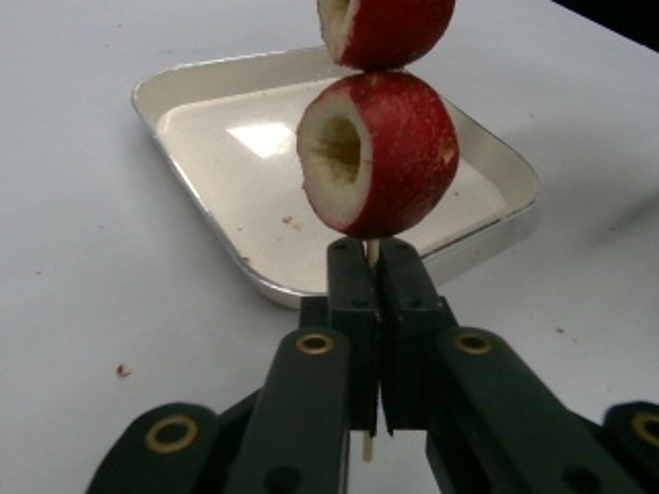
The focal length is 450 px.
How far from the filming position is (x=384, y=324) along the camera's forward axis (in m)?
0.084

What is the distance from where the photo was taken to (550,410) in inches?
2.18

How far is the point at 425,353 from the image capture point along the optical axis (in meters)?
0.073

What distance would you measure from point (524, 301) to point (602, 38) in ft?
1.225

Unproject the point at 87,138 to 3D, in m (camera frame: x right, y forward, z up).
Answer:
(-0.109, 0.197, 0.048)

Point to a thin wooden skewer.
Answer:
[373,248]

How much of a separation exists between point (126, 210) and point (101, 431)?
86 mm

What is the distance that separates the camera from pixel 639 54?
411mm

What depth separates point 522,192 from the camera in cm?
21.0

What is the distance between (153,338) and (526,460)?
12.0 centimetres

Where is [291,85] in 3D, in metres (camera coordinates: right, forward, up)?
(-0.022, 0.254, 0.092)

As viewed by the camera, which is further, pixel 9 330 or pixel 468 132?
pixel 468 132

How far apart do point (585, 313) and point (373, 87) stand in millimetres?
153

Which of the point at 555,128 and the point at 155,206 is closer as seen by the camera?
the point at 155,206

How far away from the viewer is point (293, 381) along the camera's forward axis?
61 millimetres

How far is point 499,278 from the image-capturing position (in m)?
0.185

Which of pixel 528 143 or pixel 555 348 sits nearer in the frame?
pixel 555 348

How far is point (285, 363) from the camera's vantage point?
0.213 ft

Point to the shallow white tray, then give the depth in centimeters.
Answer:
(194, 132), 21.0 centimeters
